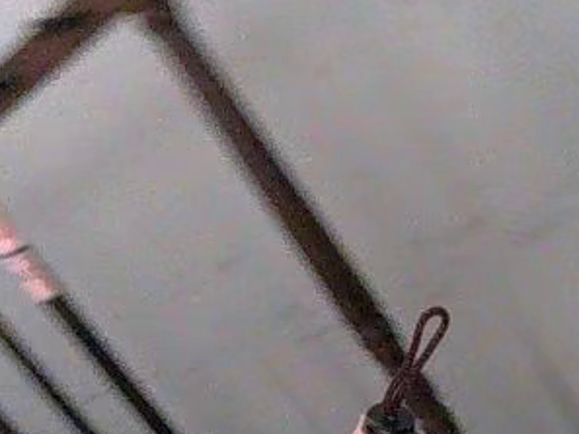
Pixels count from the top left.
Verify: point (x=466, y=203) has smaller depth from the camera than point (x=248, y=401).
A. No
B. Yes
B
Find the distance between point (x=474, y=189) and the camera.
A. 27.4 inches
B. 54.6 inches
C. 13.8 inches
C
What depth would a depth sensor at the camera report for point (x=186, y=168)?
A. 3.7 inches
B. 16.1 inches
C. 6.1 inches
D. 9.9 inches
B
the depth at point (x=207, y=16)?
A. 14.2 inches
B. 27.6 inches
A
Please estimate how far point (x=203, y=394) lies from point (x=186, y=168).
A. 6.4 inches
B. 3.6 inches
A
